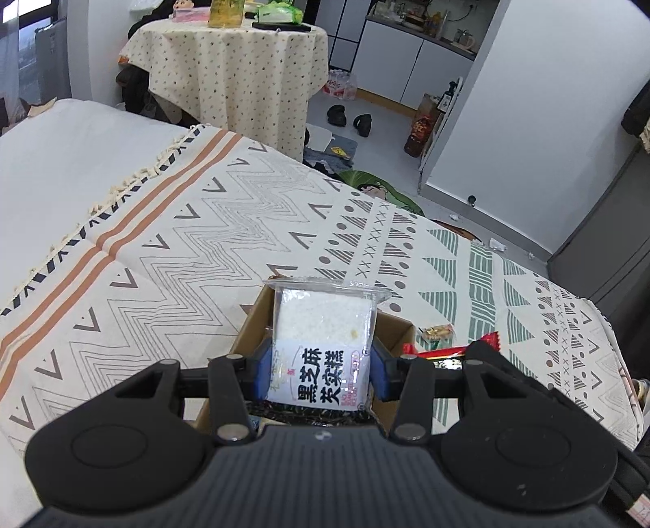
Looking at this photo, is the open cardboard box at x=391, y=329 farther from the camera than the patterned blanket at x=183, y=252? no
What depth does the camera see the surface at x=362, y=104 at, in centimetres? 220.5 centimetres
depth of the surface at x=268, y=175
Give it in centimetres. 56.9 centimetres
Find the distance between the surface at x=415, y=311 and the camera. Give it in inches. 17.1 inches
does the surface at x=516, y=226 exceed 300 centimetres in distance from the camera no
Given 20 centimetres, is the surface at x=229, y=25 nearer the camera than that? no
